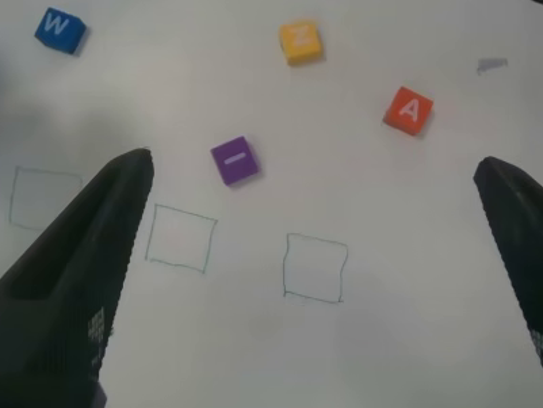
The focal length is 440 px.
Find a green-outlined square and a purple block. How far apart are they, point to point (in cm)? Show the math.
Green-outlined square: at (182, 229), depth ≈ 36.0 cm
Purple block: at (233, 155), depth ≈ 35.4 cm
Difference across the image ≈ 7.4 cm
Depth difference = 36.0 − 35.4 = 0.6 cm
Distance = √(difference across the image² + depth difference²) = √(7.4² + 0.6²) = 7.4 cm
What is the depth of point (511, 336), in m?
0.35
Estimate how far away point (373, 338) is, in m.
0.35
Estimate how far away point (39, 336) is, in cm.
7.1
